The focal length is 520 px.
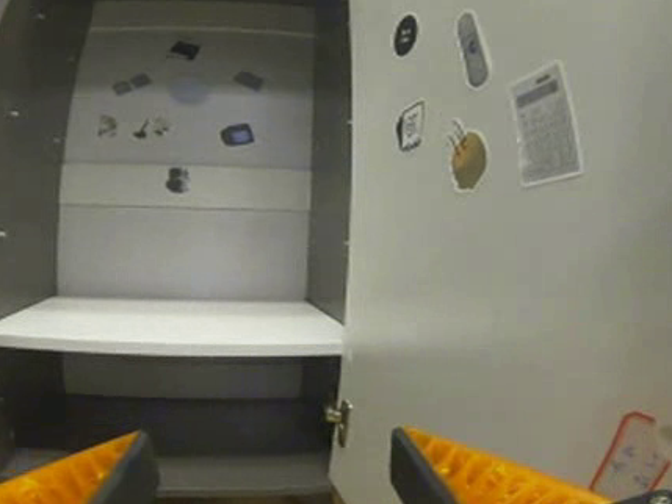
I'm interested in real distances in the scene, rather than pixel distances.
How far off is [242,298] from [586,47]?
690 mm

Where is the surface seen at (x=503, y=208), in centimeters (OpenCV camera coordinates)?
(8.8, -2.5, 24.7)

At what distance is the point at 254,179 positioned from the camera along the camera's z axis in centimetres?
78.9

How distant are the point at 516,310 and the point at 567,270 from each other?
0.045 meters

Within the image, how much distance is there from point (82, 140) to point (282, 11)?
444 millimetres

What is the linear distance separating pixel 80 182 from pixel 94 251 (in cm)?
13.0

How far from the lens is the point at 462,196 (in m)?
0.289

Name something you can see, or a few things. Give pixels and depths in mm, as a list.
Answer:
- door (578, 298): 191 mm

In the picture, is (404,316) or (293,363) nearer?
(404,316)

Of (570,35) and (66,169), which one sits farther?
(66,169)

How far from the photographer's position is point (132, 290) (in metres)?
0.744

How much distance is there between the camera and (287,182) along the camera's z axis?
2.631 feet

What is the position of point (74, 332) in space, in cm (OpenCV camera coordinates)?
(-27.2, 9.8, 46.2)

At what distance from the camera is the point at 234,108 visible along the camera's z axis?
30.83 inches

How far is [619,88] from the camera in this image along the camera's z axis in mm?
163

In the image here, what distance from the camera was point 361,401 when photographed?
46.0 centimetres

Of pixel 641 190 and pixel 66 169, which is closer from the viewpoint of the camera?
pixel 641 190

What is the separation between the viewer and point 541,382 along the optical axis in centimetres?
21.1
